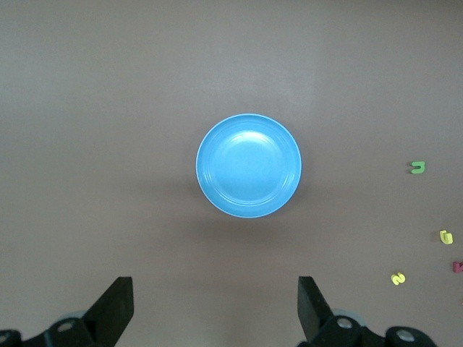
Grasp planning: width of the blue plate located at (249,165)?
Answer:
199 millimetres
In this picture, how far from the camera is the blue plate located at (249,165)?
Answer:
543 millimetres
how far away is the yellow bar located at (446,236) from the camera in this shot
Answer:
547 millimetres
